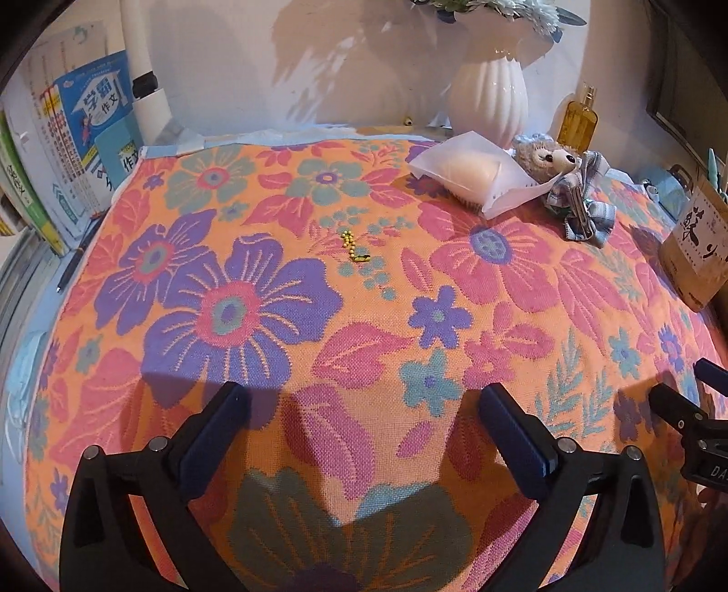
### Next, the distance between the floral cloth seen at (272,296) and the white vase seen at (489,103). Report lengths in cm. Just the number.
26.6

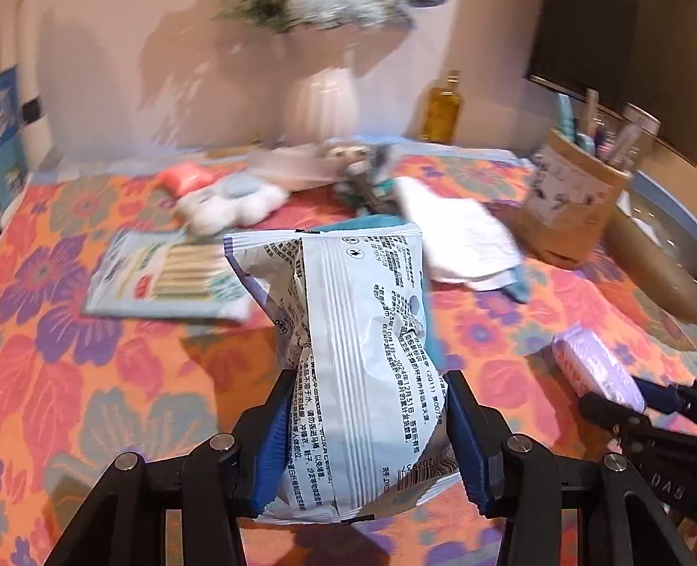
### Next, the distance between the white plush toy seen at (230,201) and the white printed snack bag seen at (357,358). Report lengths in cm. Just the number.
21.1

